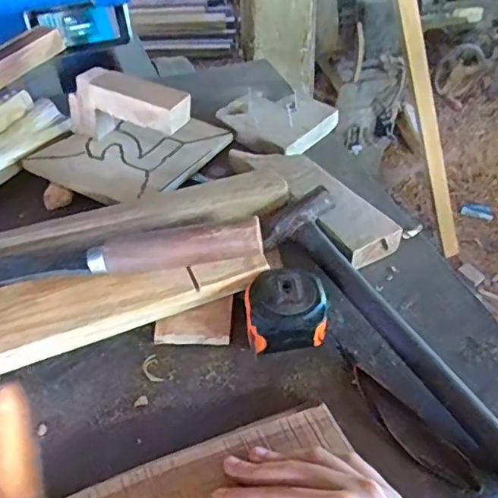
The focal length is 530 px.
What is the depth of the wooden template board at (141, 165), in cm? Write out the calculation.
Endpoints: (45, 179), (232, 134)
True span: about 21.2 cm
Span in pixels = sqrt((232 - 45)^2 + (179 - 134)^2) = 192 px
Depth = focal length * true span / span in pixels = 530 * 21.2 / 192 = 58.5 cm
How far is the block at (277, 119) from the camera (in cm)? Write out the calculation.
Endpoints: (216, 114), (337, 123)
True span: about 14.8 cm
Span in pixels = sqrt((337 - 216)^2 + (123 - 114)^2) = 121 px
Depth = focal length * true span / span in pixels = 530 * 14.8 / 121 = 64.8 cm
